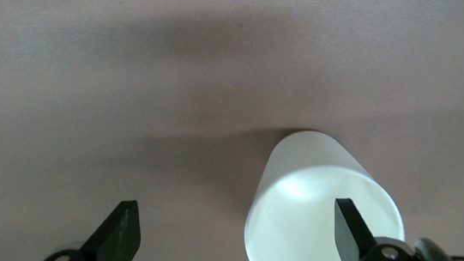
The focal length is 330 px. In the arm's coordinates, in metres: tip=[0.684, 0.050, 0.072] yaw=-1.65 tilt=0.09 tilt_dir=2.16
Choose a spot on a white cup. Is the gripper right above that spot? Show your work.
White cup: at (295, 250)
Where the gripper would land: (250, 149)
Offset right in the picture ≈ 0.031 m
Offset up in the picture ≈ -0.042 m
Picture right, in the arm's axes = (cos(yaw), sin(yaw)) = (cos(-1.65), sin(-1.65)) = (-0.079, -0.997)
Picture up, in the arm's axes = (-sin(yaw), cos(yaw)) = (0.997, -0.079)
Move = offset right × picture right + offset up × picture up = 0.031 × (-0.079, -0.997) + (-0.042) × (0.997, -0.079) = (-0.044, -0.028) m
Goal = tip + move = (0.684, 0.050) + (-0.044, -0.028) = (0.640, 0.022) m
Distance to move = √((-0.044)² + (-0.028)²) = 0.052 m
Lined up (within 0.02 m)? 0.052 ≥ 0.02, so no
